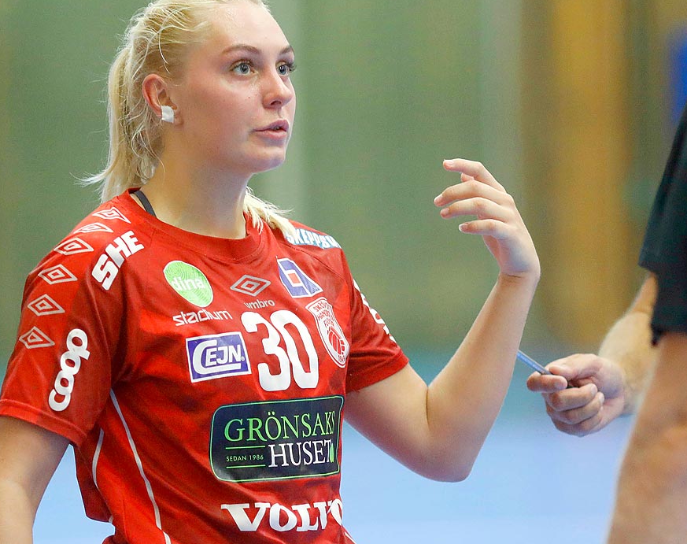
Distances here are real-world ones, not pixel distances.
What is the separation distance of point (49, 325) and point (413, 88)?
905 inches

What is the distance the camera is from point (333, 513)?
4.83 metres

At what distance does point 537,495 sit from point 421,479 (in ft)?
6.13

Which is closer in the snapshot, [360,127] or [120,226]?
[120,226]

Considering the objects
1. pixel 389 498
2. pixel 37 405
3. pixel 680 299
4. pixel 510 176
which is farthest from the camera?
pixel 510 176

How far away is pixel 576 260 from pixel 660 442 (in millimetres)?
24564

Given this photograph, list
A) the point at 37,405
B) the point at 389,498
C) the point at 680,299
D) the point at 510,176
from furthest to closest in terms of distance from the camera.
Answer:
the point at 510,176 > the point at 389,498 > the point at 37,405 > the point at 680,299

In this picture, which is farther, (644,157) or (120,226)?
(644,157)

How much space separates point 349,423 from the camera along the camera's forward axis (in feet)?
16.9

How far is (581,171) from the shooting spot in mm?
27974

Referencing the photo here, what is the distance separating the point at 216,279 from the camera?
15.9 feet

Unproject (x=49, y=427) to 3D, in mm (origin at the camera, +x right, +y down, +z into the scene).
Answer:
(-405, 215, 4478)

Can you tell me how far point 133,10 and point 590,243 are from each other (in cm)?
446

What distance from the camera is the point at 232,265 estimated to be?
4926 millimetres

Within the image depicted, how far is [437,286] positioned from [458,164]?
73.1 feet

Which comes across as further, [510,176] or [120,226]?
[510,176]

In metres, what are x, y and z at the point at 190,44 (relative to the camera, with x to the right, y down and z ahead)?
(-0.24, -0.36, 5.08)

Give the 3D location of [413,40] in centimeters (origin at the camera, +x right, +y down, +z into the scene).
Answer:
(59, -195, 2738)

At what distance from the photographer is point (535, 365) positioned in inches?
195

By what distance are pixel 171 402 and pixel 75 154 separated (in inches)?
886

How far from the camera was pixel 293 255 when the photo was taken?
5.19 meters

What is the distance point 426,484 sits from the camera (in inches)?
710

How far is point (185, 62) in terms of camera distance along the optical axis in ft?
16.7
